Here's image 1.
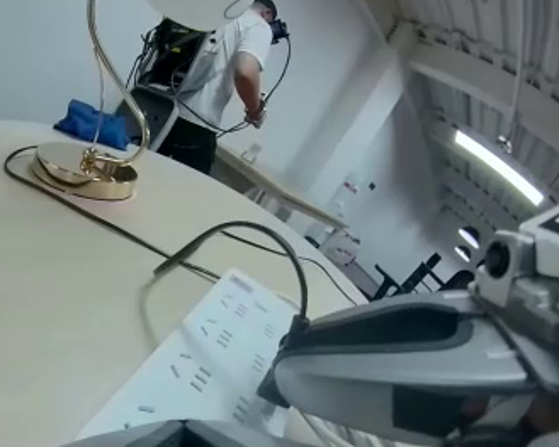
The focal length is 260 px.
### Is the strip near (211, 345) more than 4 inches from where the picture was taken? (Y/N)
Y

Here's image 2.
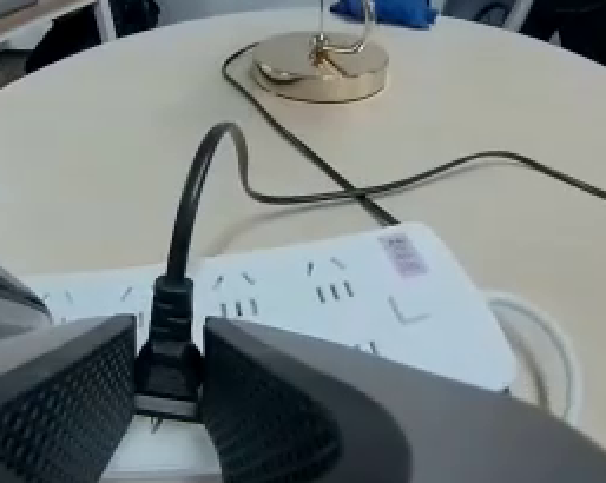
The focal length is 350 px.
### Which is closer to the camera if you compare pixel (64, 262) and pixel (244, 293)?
pixel (244, 293)

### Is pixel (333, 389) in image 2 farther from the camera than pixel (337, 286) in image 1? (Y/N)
N

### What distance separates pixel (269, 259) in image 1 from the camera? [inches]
16.4

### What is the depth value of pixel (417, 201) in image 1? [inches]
178.8

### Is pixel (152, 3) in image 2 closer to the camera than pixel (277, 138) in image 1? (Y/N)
Y

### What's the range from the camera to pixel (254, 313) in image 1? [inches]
7.9

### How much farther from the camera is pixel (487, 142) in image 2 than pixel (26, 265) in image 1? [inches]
7.1

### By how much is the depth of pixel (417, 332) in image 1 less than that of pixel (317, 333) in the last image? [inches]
1.1

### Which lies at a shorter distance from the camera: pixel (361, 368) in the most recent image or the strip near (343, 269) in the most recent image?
pixel (361, 368) in the most recent image

